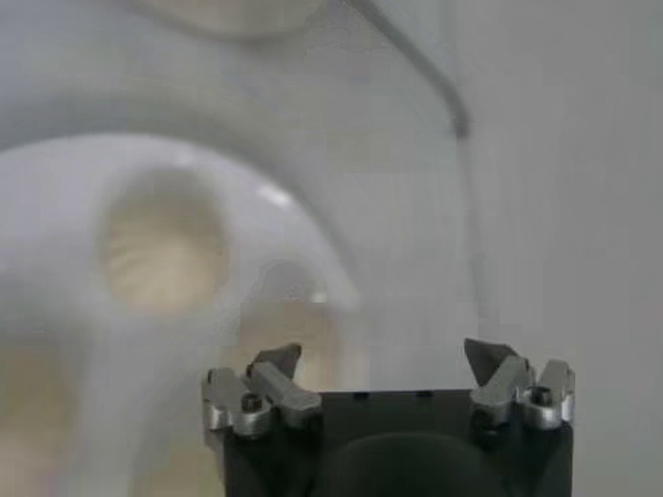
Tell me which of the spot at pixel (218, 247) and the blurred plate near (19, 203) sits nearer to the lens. blurred plate near (19, 203)
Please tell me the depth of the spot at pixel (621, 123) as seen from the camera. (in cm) 45.5
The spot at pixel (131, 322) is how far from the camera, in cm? 30.7
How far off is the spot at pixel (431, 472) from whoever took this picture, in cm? 12.5
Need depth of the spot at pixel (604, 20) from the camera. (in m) 0.469
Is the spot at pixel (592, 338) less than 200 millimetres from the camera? no
